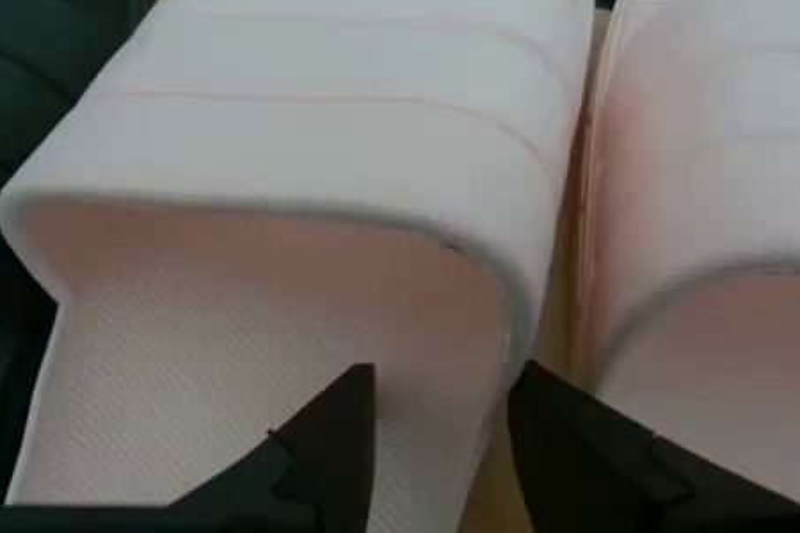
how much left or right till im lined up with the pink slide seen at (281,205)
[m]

left 0.026

